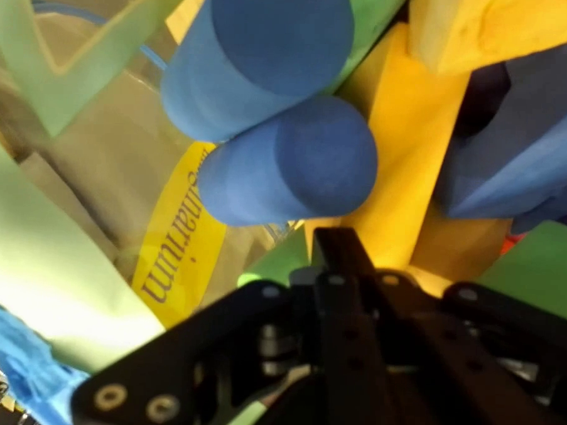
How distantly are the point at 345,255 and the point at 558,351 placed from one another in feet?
0.20

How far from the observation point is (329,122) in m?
0.15

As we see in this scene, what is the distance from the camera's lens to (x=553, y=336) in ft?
0.35

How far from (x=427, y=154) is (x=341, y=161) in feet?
0.12

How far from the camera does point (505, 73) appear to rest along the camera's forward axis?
17.1cm

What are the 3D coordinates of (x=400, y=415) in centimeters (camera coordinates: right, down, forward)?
(2.0, 3.5, 8.1)

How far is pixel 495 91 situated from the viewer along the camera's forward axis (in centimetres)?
17.6

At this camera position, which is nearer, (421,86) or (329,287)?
(329,287)

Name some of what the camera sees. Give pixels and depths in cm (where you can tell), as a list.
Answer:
- larger blue cylinder [261,52]
- orange-yellow block [411,140]: 16.4 cm

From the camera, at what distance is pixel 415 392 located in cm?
9.1

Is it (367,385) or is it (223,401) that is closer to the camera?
(367,385)

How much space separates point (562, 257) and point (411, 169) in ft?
0.22

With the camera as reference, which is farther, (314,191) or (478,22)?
(314,191)

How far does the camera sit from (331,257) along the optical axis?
14.4 centimetres

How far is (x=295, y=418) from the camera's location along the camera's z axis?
0.08 m

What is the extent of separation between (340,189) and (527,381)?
0.241 ft

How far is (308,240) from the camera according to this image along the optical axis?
0.20m

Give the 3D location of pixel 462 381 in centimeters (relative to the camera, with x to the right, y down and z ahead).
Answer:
(3.2, 3.0, 8.4)
